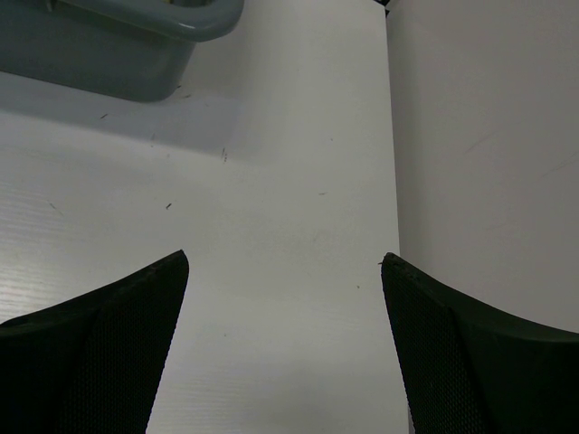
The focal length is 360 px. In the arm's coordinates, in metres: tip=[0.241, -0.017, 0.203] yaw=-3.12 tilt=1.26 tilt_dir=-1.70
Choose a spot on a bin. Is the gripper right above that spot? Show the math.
Bin: at (136, 45)
Spot straight below the gripper: (200, 304)
Gap right in the image ≈ -0.081 m
Gap up in the image ≈ 0.178 m
Image right, in the arm's axes = (cos(yaw), sin(yaw)) = (cos(-3.12), sin(-3.12)) = (-1.000, -0.022)
Image up, in the arm's axes = (-sin(yaw), cos(yaw)) = (0.022, -1.000)
Move = gap right × image right + gap up × image up = -0.081 × (-1.000, -0.022) + 0.178 × (0.022, -1.000) = (0.085, -0.176) m
New position = tip + move = (0.241, -0.017) + (0.085, -0.176) = (0.326, -0.193) m
Length of the move = √(0.085² + (-0.176)²) = 0.195 m
Lined up (within 0.02 m)? 0.195 ≥ 0.02, so no
